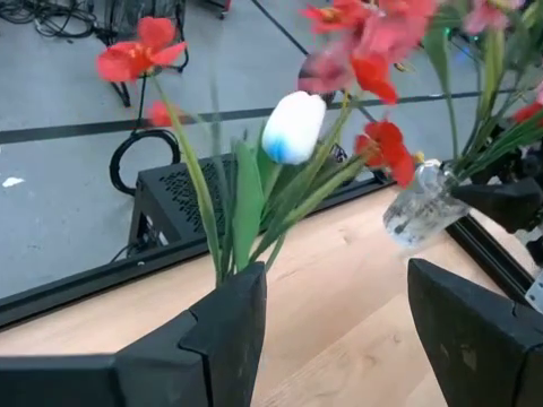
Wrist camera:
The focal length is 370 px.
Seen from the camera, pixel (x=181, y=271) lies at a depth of 40.0 cm.
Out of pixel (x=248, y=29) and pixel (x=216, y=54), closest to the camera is pixel (x=216, y=54).
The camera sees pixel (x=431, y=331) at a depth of 8.6 cm.
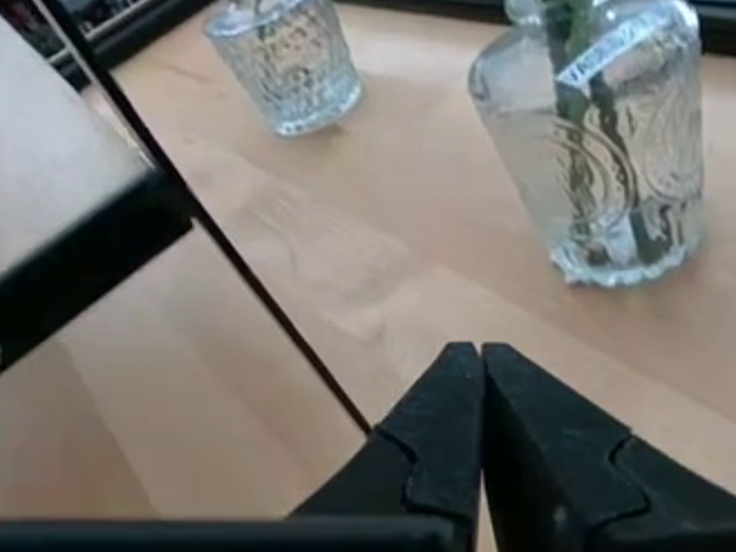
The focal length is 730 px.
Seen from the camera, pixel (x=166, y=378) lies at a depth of 32.4 cm.
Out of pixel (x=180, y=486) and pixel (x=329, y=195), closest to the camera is pixel (x=180, y=486).
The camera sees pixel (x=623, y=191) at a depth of 22.0 cm.
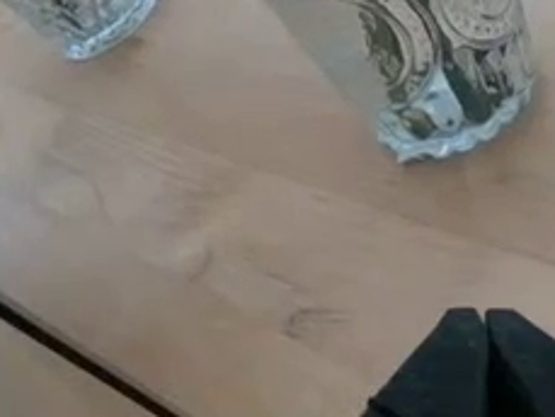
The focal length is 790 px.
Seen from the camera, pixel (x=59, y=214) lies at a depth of 34.4 cm.
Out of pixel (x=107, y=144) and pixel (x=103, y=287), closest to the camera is pixel (x=103, y=287).
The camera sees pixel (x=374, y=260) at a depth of 23.0 cm.
